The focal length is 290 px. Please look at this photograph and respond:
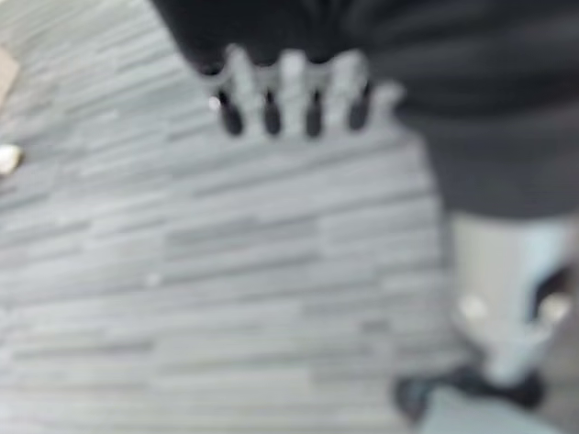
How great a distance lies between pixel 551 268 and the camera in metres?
0.11

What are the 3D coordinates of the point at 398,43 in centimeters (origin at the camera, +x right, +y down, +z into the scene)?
(3.0, -4.8, 8.2)

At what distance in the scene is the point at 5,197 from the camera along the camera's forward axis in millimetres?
933

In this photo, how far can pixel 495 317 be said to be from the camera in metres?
0.14

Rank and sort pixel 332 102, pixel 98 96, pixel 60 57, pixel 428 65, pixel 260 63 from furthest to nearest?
pixel 60 57
pixel 98 96
pixel 332 102
pixel 260 63
pixel 428 65

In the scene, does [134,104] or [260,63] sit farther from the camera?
[134,104]

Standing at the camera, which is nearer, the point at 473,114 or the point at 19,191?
the point at 473,114

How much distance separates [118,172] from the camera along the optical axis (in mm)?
822

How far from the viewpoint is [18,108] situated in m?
1.19

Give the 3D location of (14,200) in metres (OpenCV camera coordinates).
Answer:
(-0.852, -0.050, 0.912)

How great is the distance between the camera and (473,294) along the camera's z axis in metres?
0.13

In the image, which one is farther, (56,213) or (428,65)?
(56,213)

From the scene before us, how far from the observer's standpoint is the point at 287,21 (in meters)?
0.09

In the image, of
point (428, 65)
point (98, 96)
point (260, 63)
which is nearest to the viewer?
point (428, 65)

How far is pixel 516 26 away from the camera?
0.08 metres

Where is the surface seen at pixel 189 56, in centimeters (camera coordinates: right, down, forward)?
(-3.3, -5.2, 9.9)

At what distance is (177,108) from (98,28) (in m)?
0.83

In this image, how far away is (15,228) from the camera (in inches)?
33.55

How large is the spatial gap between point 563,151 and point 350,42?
8.4cm

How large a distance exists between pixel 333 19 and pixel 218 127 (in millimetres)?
740

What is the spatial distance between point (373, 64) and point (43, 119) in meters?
1.38

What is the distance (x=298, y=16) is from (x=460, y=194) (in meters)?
0.07

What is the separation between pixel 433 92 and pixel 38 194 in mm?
1130
